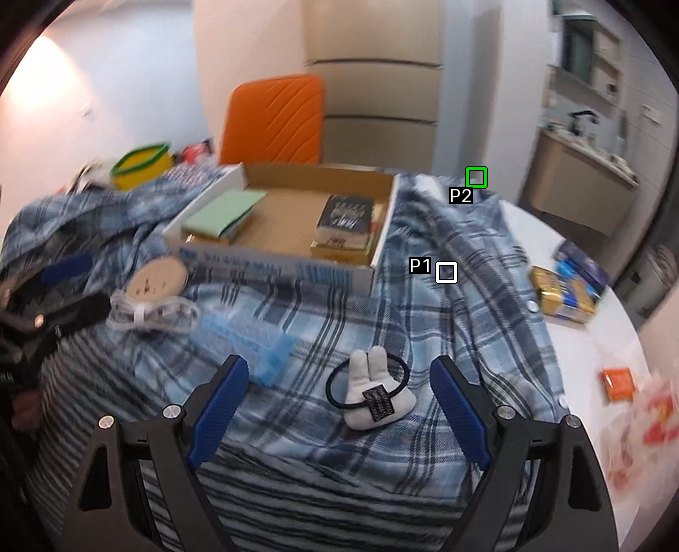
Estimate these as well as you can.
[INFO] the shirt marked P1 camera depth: 9.5 inches.
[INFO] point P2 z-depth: 41.2 inches.
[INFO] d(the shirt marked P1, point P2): 43.3 inches.
